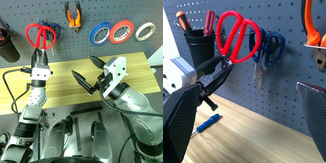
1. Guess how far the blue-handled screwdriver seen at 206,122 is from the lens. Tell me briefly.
Depth: 44.9 centimeters.
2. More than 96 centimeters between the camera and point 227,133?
No
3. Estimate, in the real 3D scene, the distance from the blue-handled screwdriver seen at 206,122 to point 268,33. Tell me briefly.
approx 33.0 centimeters
